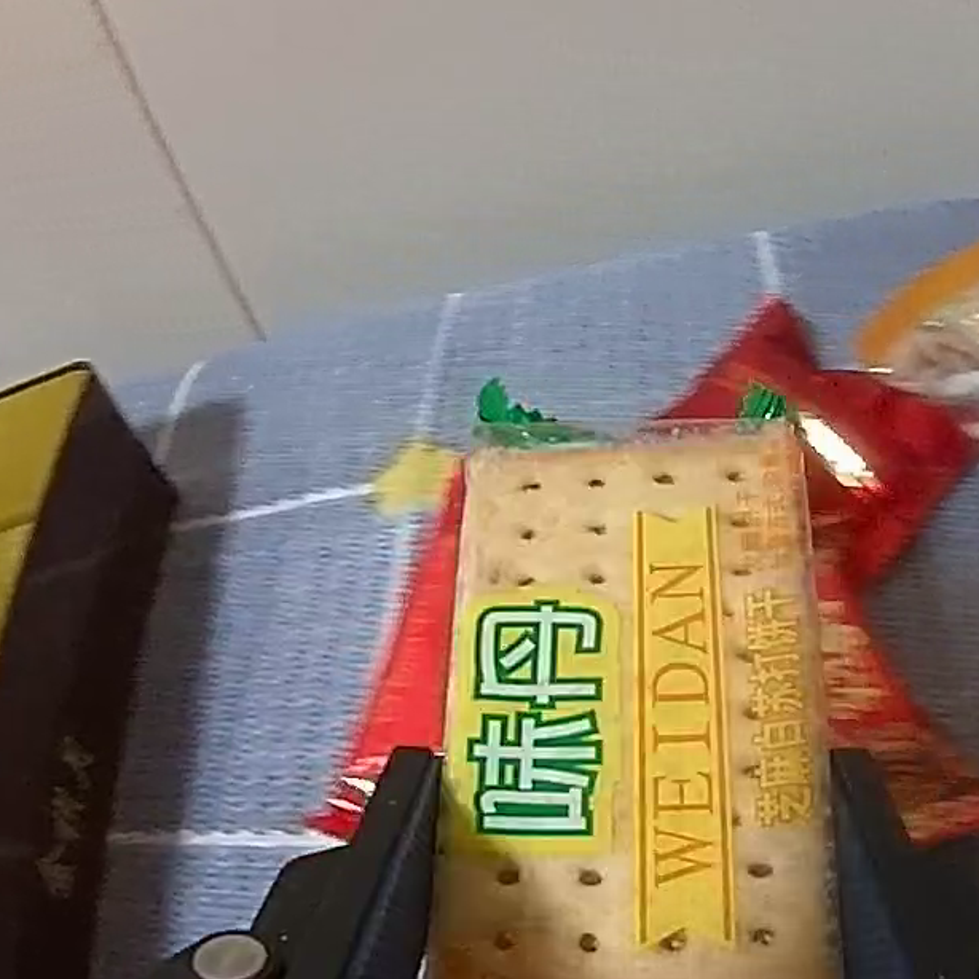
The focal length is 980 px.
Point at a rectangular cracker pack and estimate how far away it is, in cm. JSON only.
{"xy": [636, 908], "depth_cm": 10.2}
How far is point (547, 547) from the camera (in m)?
0.129
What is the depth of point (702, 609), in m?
0.123
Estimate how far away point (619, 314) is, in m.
0.295
